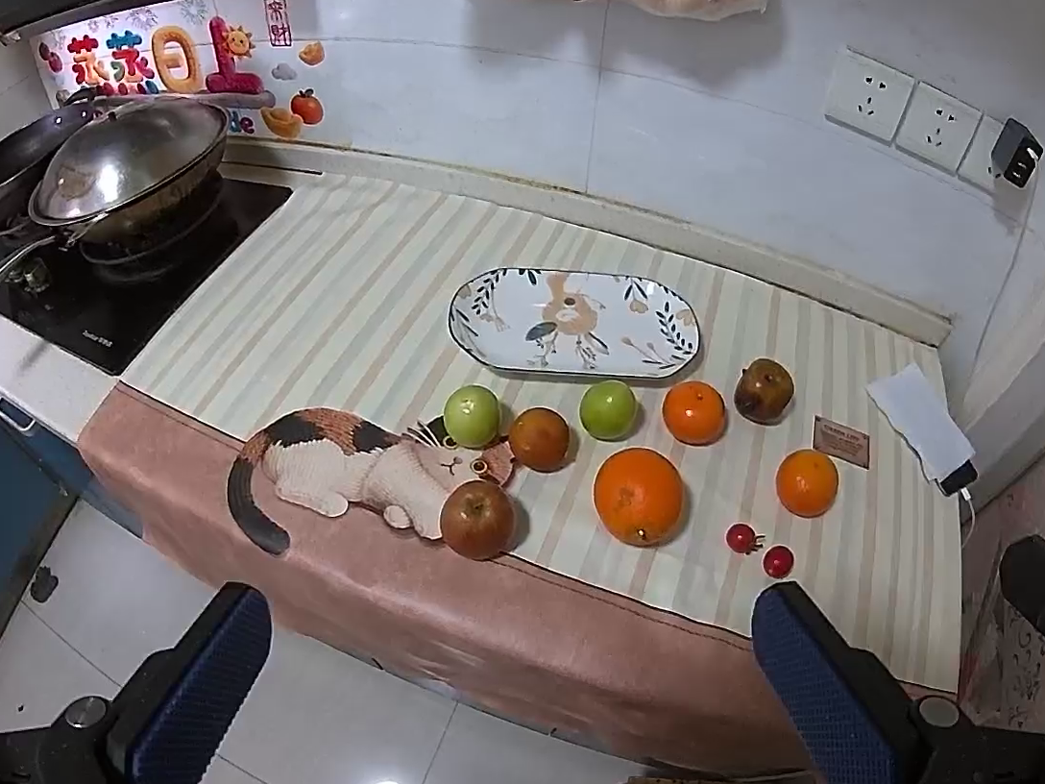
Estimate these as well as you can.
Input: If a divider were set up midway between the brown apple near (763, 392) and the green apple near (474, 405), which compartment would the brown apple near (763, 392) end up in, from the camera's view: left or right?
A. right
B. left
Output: A
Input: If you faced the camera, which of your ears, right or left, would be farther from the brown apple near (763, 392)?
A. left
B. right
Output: B
